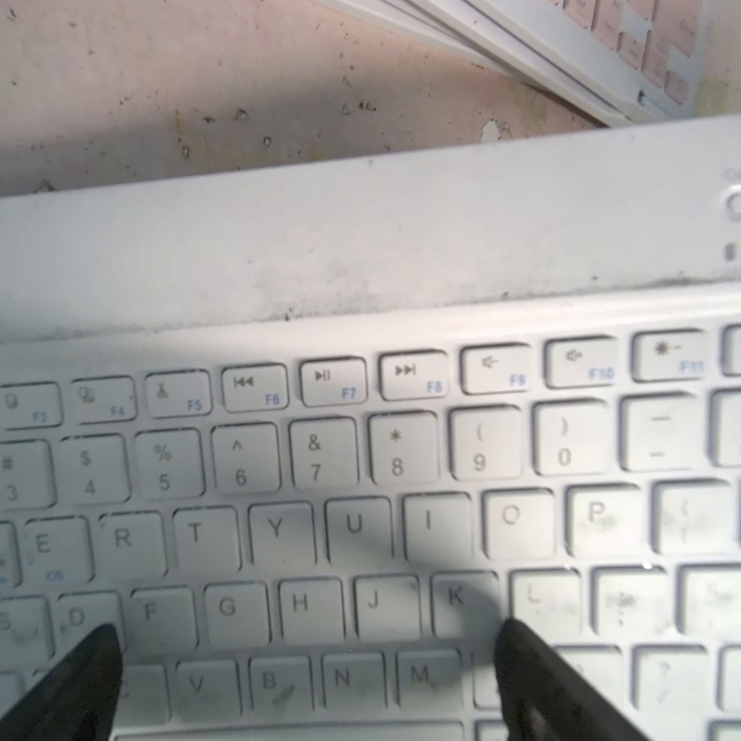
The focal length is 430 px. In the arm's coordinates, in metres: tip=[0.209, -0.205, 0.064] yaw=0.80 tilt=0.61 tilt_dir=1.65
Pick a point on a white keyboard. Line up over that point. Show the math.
White keyboard: at (642, 471)
Spot straight below the gripper: (312, 616)
Gap right in the picture ≈ 0.062 m
Gap up in the picture ≈ 0.031 m
Picture right, in the arm's axes = (cos(yaw), sin(yaw)) = (cos(0.80), sin(0.80)) = (0.697, 0.717)
Picture up, in the arm's axes = (-sin(yaw), cos(yaw)) = (-0.717, 0.697)
Move = gap right × picture right + gap up × picture up = 0.062 × (0.697, 0.717) + 0.031 × (-0.717, 0.697) = (0.021, 0.066) m
Target = tip + move = (0.209, -0.205) + (0.021, 0.066) = (0.230, -0.139) m
Distance to move = √(0.021² + 0.066²) = 0.069 m
Lined up before moving (within 0.02 m)? 0.069 ≥ 0.02, so no
